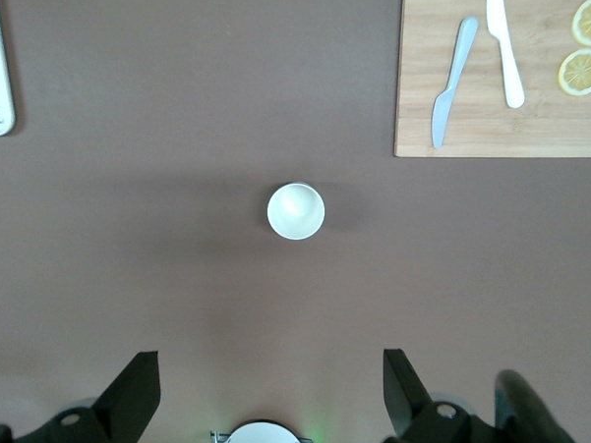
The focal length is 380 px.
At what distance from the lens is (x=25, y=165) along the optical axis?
0.587 m

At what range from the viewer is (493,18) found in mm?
496

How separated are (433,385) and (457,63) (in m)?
0.517

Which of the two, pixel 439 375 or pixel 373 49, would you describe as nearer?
pixel 373 49

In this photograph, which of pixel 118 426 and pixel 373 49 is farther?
pixel 373 49

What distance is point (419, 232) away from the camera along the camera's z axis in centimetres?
58.5

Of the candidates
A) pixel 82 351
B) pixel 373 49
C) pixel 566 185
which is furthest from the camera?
pixel 82 351

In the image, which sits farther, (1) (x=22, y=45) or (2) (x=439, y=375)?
(2) (x=439, y=375)

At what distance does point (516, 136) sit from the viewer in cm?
53.3

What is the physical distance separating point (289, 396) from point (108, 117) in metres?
0.547

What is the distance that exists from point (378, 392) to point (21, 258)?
2.116 ft

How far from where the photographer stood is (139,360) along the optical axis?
141 millimetres

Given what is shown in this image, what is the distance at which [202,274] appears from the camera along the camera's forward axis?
0.620 meters

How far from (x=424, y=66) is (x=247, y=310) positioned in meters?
0.458

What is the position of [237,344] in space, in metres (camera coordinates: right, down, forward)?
(-0.099, 0.209, 0.649)

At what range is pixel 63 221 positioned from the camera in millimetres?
608

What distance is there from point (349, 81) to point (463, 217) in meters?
0.266

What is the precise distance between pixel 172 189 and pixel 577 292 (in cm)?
65.7

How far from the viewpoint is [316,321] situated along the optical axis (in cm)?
63.2

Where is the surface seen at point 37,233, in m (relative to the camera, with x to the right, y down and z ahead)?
(-0.419, 0.019, 0.615)

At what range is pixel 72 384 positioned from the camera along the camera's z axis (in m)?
0.686

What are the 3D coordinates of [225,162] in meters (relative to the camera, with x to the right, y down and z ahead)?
(-0.105, -0.089, 0.572)

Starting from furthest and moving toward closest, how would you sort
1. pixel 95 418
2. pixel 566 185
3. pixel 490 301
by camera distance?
1. pixel 490 301
2. pixel 566 185
3. pixel 95 418
